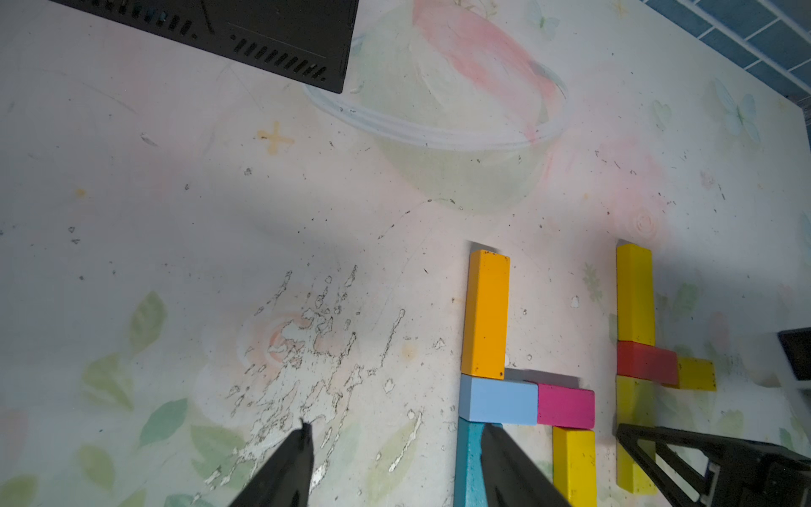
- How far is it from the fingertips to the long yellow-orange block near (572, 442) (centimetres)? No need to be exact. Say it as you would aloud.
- Twenty-one centimetres
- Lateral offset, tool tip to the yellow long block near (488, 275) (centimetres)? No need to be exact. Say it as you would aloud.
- Right: seven centimetres
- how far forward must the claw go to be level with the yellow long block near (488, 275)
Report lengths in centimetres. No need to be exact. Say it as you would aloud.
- Thirteen centimetres
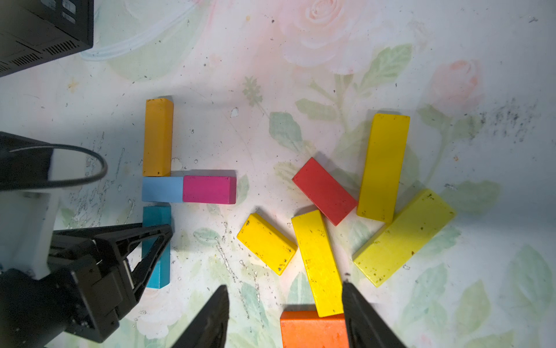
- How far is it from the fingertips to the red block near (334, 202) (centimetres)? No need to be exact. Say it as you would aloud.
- Eleven centimetres
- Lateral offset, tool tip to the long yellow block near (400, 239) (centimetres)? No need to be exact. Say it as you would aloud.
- Right: ten centimetres
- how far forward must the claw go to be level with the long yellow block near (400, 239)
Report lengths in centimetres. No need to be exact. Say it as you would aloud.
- Seven centimetres
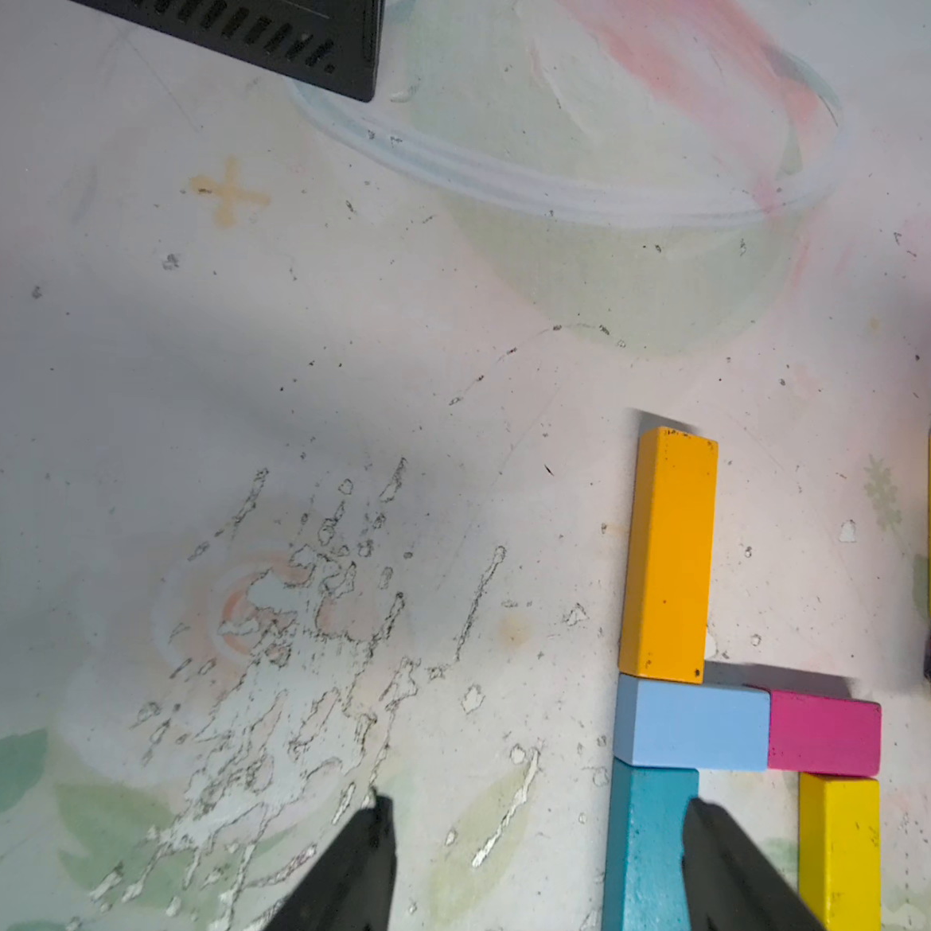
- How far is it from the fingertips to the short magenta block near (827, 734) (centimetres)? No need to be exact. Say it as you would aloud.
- Seventeen centimetres
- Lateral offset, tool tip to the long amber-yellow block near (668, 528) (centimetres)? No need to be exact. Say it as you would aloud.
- Right: five centimetres
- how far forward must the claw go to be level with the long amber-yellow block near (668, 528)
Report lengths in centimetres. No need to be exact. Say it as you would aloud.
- Eleven centimetres
